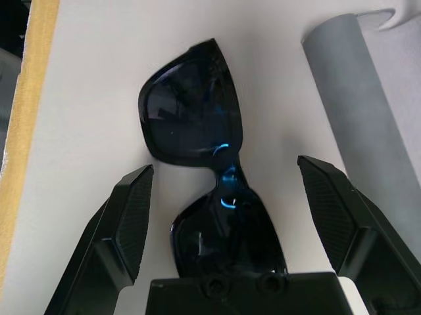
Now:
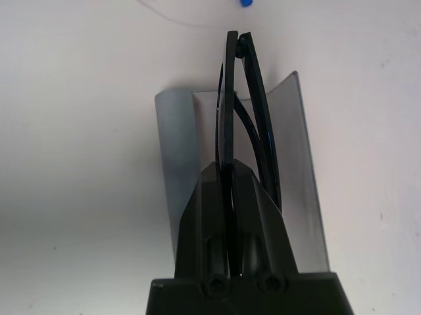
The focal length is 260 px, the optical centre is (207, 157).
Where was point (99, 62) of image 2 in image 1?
[246, 20]
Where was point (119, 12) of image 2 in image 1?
out of view
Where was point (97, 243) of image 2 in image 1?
[289, 202]
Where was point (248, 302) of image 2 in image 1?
on the gripper
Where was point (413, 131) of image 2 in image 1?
out of view
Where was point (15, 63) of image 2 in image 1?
[173, 32]
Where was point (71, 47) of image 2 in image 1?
[217, 10]
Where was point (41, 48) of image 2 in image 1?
[192, 15]
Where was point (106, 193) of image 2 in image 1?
[286, 151]
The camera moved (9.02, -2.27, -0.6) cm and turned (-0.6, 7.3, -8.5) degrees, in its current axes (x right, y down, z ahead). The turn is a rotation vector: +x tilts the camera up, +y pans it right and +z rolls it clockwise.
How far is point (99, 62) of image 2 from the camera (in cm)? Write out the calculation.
In image 1: (246, 20)
Lens distortion: small
With the camera's turn undone = (246, 20) rotated by (0.6, -7.3, 8.5) degrees = (233, 23)
Disparity in x = 233 - 99 = 134 px
Pixels from centre = 233 - 207 = 26 px
Depth = (focal length × move right - pixels from centre × move ahead) / disparity = (260 × 9.02 - 26 × (-0.6)) / 134 = (2345.2 - (-15.6)) / 134 = 2360.8 / 134 = 17.6 cm
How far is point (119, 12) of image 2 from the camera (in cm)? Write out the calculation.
In image 1: out of view, so can't triangulate
Estimated depth ≈ 18.4 cm
